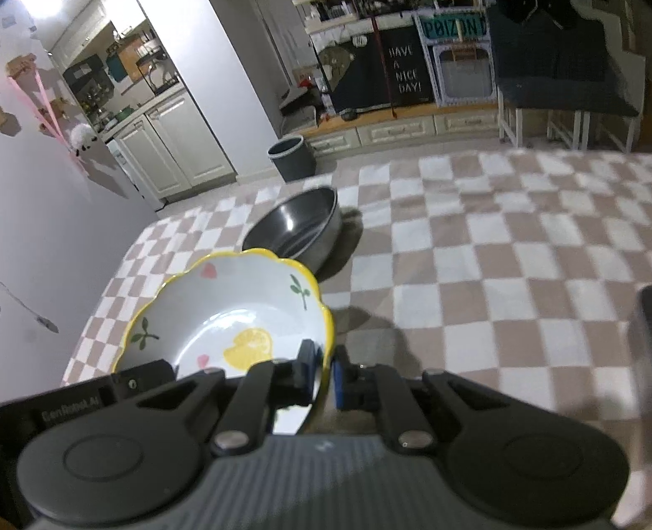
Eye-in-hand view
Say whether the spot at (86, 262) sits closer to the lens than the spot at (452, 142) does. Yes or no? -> yes
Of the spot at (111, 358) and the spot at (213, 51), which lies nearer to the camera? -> Checking the spot at (111, 358) against the spot at (213, 51), the one with less depth is the spot at (111, 358).
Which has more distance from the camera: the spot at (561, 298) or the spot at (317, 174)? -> As for the spot at (317, 174) and the spot at (561, 298), the farther away is the spot at (317, 174).
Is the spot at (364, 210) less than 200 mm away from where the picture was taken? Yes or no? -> no
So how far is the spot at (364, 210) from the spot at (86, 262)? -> The straight-line distance between the spot at (364, 210) and the spot at (86, 262) is 853 mm.
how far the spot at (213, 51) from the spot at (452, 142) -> The actual distance between the spot at (213, 51) and the spot at (452, 142) is close to 1514 mm.
